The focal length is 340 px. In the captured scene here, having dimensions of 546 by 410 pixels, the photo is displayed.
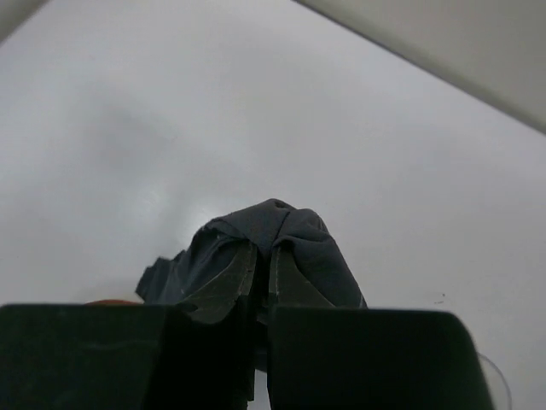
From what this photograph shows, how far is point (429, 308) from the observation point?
42.6 cm

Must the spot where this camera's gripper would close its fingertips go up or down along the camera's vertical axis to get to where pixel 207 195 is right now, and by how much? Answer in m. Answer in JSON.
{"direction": "up", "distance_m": 0.030}

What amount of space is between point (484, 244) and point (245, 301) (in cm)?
46.5

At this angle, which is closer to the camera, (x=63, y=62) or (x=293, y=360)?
(x=293, y=360)

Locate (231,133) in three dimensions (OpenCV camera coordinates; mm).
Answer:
(-74, -104, 509)

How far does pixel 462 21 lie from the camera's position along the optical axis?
1.386 feet

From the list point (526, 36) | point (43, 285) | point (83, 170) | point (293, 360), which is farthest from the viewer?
point (83, 170)

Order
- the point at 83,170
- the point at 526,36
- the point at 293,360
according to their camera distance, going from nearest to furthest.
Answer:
the point at 293,360, the point at 526,36, the point at 83,170

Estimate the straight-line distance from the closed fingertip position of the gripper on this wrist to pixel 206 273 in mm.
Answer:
29

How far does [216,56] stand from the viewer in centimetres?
55.3

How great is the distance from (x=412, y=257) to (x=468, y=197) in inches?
4.76

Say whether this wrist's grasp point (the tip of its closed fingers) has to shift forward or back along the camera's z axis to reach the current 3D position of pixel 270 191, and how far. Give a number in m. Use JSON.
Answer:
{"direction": "forward", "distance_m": 0.327}

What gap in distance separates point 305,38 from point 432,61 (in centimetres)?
20.6

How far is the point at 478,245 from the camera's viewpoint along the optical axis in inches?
17.63

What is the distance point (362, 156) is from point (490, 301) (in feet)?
0.836

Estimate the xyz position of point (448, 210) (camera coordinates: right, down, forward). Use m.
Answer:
(0.233, 0.011, 0.463)

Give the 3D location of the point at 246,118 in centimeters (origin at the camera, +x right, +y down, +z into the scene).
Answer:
(-5.3, -13.0, 51.6)

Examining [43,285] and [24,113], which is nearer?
[43,285]

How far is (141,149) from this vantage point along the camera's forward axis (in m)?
0.508

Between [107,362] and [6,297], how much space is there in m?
0.565

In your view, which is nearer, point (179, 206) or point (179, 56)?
point (179, 206)

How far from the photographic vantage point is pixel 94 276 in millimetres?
455

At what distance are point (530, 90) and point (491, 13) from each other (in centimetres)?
12.4

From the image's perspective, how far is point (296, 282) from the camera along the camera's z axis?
0.094 m

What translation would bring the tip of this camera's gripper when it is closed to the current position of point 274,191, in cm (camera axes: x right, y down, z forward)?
(-0.3, -3.4, 32.8)

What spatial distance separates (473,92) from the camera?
50.6 cm

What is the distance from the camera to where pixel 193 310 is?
7.2 centimetres
